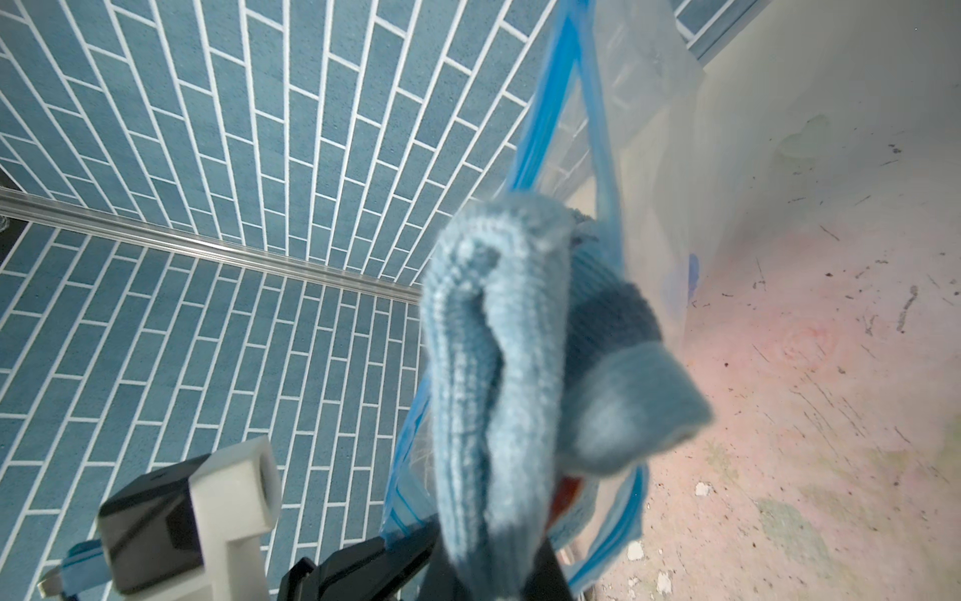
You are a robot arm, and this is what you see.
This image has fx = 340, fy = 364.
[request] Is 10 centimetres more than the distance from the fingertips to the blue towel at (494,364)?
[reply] yes
